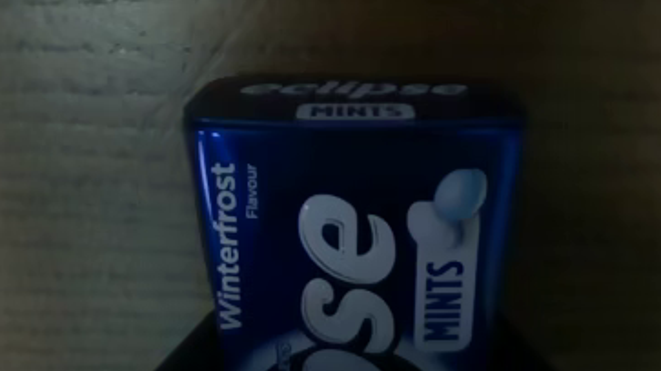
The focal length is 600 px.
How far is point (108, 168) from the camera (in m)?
0.087
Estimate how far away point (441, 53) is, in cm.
8.4
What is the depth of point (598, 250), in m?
0.093
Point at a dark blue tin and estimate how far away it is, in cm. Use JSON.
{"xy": [355, 273], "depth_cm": 6.5}
